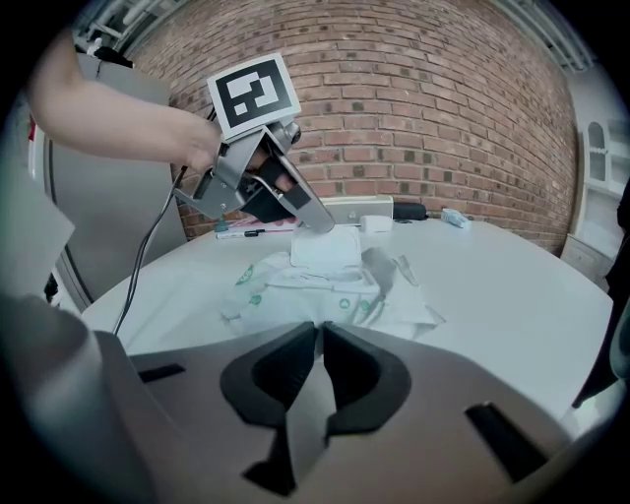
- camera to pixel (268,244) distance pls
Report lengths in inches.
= 13.2
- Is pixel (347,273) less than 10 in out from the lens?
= Yes.
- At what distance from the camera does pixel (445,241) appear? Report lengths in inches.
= 11.4
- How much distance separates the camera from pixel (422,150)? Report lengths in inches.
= 16.6
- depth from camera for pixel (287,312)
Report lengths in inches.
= 4.6
